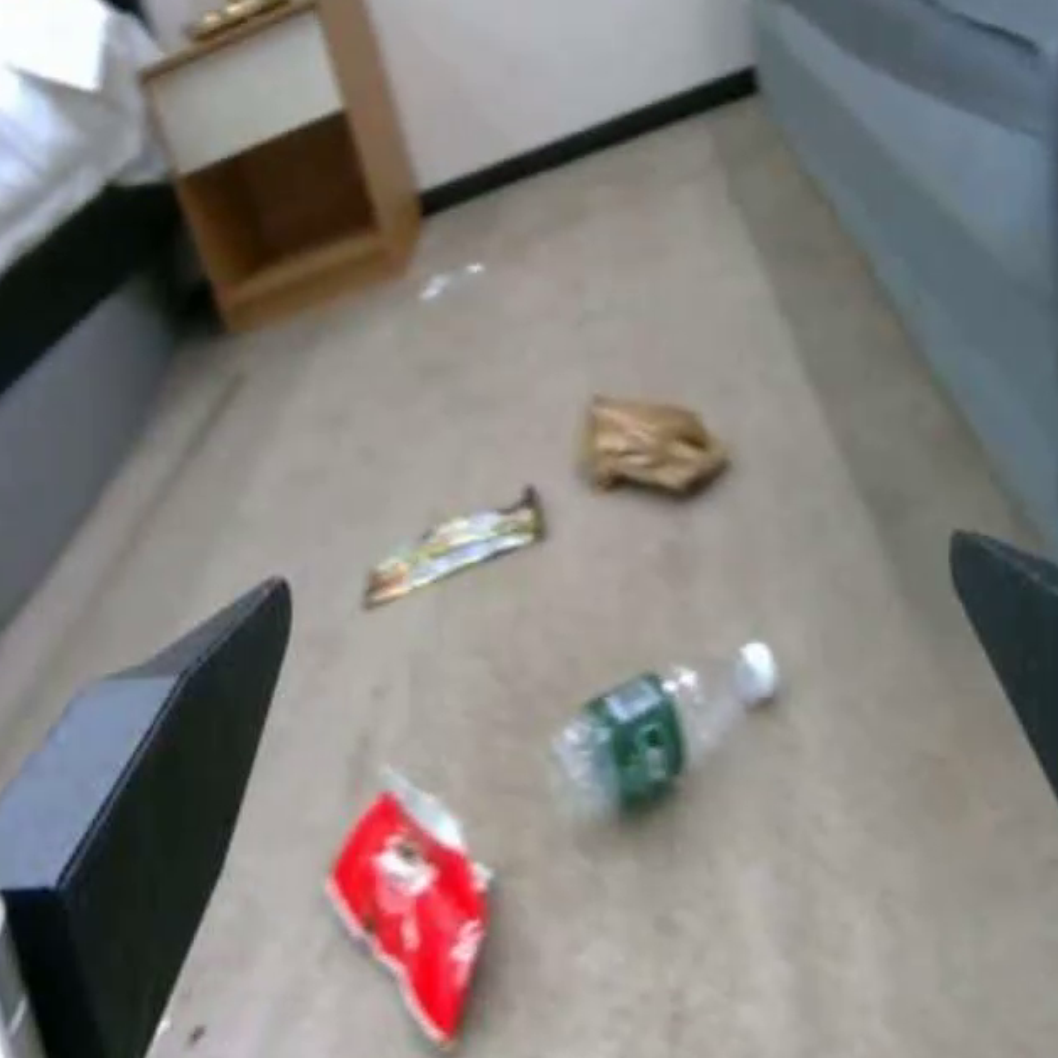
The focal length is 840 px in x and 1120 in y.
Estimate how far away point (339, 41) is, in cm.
163.0
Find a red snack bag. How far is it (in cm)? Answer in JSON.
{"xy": [408, 888], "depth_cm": 55.9}
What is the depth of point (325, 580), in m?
0.965
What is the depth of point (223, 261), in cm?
176.9
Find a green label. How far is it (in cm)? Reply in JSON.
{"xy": [634, 716], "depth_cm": 57.2}
